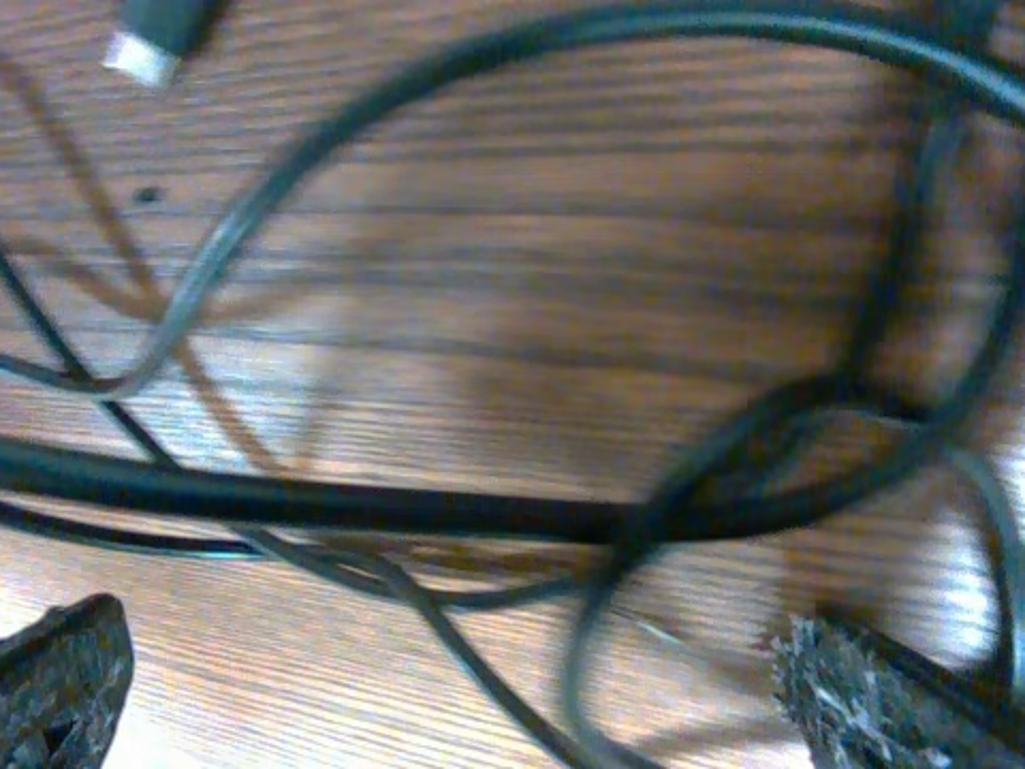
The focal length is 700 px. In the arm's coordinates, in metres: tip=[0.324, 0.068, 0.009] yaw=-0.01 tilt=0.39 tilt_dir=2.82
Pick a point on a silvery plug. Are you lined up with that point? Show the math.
Silvery plug: at (156, 43)
Going straight down, the gripper lands at: (510, 564)
Offset right in the image ~ -0.057 m
Offset up in the image ~ 0.078 m
Image right, in the arm's axes = (cos(yaw), sin(yaw)) = (cos(-0.01), sin(-0.01)) = (1.000, -0.010)
Image up, in the arm's axes = (-sin(yaw), cos(yaw)) = (0.010, 1.000)
Move = offset right * image right + offset up * image up = -0.057 * (1.000, -0.010) + 0.078 * (0.010, 1.000) = (-0.056, 0.079) m
Goal = tip + move = (0.324, 0.068) + (-0.056, 0.079) = (0.268, 0.147) m
Distance to move = sqrt((-0.056)**2 + 0.079**2) = 0.097 m
Lined up (within 0.02 m)? 0.097 >= 0.02, so no
